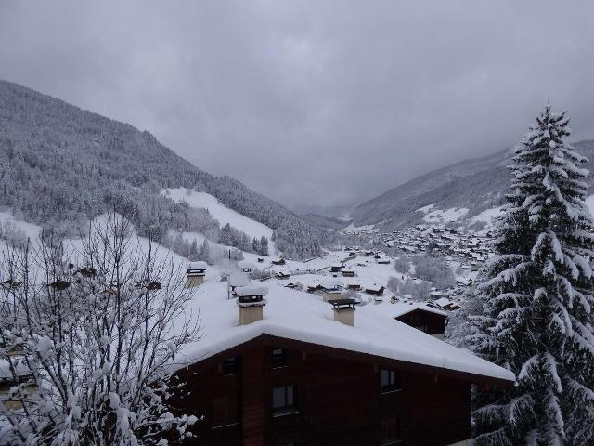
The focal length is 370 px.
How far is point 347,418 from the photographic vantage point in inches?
509

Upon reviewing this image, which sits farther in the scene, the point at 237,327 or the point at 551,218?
the point at 551,218

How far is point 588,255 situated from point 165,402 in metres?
15.9

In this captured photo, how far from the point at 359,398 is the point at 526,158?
37.0 ft

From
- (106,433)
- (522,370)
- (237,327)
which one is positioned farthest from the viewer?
(522,370)

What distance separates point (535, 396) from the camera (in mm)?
14531

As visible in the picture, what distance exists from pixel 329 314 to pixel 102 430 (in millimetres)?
10082

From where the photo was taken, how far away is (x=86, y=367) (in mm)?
7137

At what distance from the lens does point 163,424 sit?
8.31 m

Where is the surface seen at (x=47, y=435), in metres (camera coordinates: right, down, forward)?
(-4.53, 3.85, 6.79)

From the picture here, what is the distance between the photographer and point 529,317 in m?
14.3

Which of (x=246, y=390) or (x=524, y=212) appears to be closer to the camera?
(x=246, y=390)

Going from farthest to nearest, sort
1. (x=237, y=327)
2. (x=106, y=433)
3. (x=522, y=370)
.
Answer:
(x=522, y=370)
(x=237, y=327)
(x=106, y=433)

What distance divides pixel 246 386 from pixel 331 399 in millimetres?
3136

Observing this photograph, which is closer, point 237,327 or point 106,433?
point 106,433

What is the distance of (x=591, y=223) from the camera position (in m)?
13.8

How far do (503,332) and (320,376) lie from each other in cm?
730

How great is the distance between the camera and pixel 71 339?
7113 mm

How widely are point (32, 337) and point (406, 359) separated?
10652mm

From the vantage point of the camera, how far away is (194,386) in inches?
440

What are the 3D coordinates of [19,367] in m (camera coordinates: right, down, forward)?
(-5.58, 2.90, 7.50)

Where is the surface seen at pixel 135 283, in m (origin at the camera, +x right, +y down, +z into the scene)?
(-4.11, 1.54, 9.47)

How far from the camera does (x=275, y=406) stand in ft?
40.2
